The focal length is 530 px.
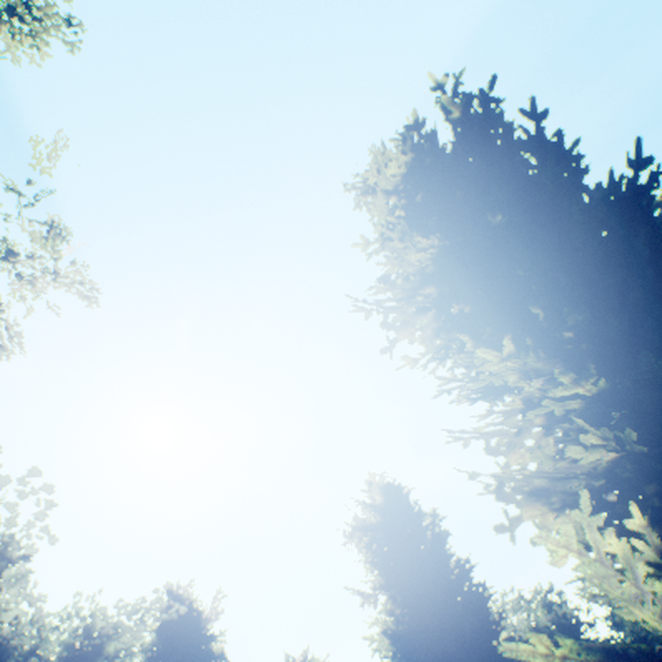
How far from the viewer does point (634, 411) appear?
21.4 ft

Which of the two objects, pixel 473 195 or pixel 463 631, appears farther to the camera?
pixel 463 631

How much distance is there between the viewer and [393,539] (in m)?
32.1

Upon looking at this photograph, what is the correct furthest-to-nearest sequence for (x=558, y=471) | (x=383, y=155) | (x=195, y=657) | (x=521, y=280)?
(x=195, y=657)
(x=383, y=155)
(x=521, y=280)
(x=558, y=471)

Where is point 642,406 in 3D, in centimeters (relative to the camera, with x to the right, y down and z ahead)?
(365, 95, 652)

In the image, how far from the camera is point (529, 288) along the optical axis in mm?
9249

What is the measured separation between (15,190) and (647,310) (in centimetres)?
1099

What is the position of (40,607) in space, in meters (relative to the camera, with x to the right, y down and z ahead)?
(-15.39, 14.67, 25.33)

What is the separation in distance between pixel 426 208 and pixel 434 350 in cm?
285

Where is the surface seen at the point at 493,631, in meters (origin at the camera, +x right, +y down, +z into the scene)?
(9.23, 17.25, 29.16)

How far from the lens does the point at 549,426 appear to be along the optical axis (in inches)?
297

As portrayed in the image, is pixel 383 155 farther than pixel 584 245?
Yes

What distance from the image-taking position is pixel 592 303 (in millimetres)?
7876

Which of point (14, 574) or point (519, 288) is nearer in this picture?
point (519, 288)

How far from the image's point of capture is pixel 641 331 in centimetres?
733

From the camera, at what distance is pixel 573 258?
25.0 feet

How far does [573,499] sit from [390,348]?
4.68m

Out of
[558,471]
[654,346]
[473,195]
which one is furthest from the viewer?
[473,195]

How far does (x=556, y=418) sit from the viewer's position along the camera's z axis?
7.54 meters

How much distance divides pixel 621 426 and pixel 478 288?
3366 mm

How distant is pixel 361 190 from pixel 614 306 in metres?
7.36

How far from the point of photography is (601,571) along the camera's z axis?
16.1ft

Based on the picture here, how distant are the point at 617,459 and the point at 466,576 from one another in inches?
1095
